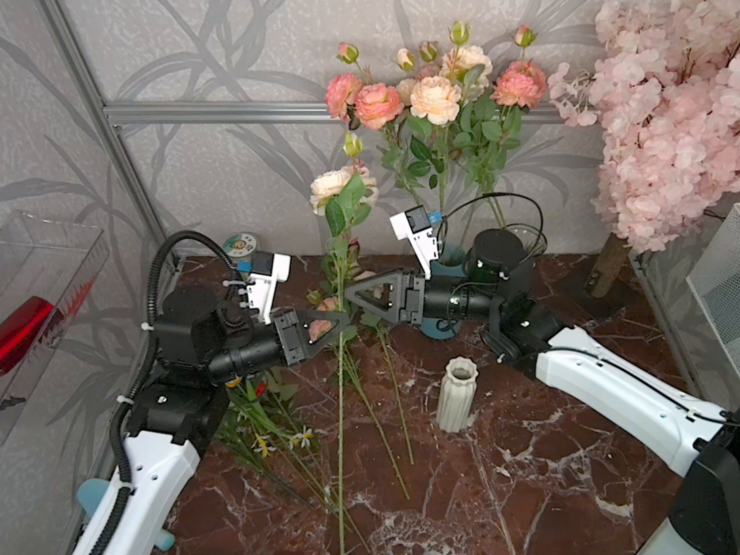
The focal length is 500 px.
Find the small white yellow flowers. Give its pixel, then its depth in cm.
(259, 446), 85.3 cm
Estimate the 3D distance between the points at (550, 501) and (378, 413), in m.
0.341
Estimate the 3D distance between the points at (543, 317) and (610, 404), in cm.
12.6
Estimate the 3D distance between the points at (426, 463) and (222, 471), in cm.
36.8
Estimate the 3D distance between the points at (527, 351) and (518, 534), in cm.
42.2
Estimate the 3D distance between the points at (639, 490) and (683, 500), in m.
0.459
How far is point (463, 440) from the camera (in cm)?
93.4
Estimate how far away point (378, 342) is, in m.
1.066
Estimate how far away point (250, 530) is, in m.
0.835
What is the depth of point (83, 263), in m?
0.729
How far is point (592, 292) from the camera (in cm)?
114.0
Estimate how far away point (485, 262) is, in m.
0.561
